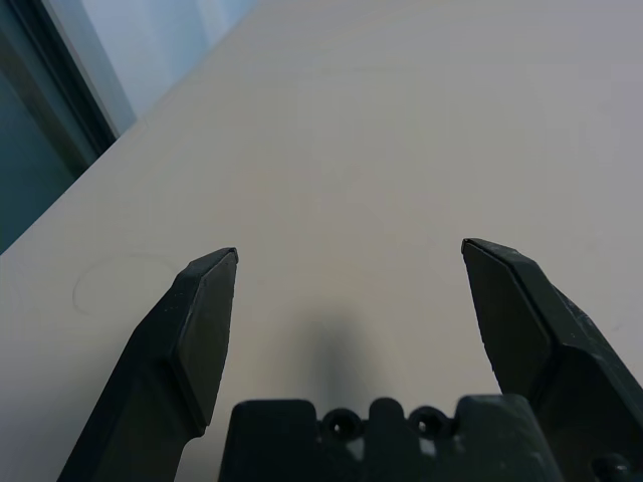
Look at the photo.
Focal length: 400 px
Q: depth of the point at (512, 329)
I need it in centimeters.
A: Around 9 centimeters.
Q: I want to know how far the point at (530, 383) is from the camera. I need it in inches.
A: Looks like 3 inches.
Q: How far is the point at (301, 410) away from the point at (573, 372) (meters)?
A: Close to 0.05 meters.
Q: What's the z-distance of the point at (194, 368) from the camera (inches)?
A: That's 3 inches.
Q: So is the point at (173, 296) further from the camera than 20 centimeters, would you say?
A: No
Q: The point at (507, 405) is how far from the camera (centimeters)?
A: Roughly 6 centimeters from the viewpoint.
